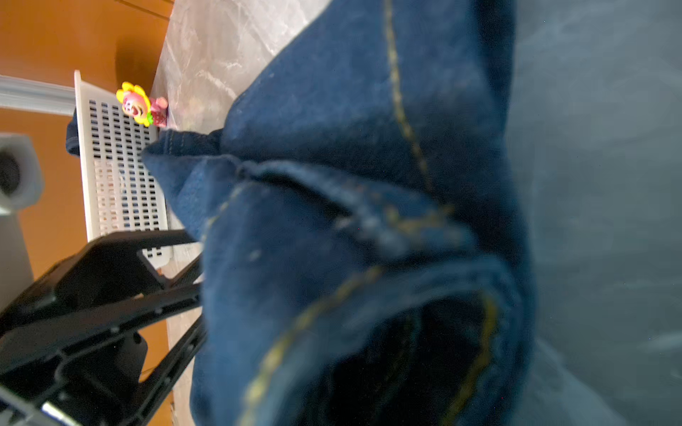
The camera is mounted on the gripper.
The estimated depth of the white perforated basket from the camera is 395 mm.
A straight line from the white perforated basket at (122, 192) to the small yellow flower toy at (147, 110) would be 135 mm long.
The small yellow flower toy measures 42 mm across.
